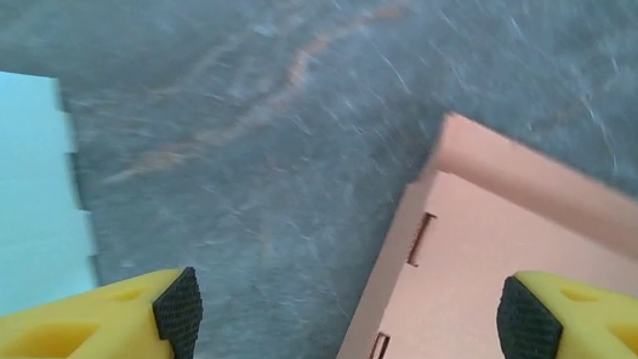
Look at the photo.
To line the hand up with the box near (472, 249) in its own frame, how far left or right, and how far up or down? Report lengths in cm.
In gripper coordinates, pointing the fingers straight at the box near (472, 249) calls for a shift of 4.5 cm right and 5.0 cm down.
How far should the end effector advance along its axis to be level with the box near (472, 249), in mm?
70 mm or so.
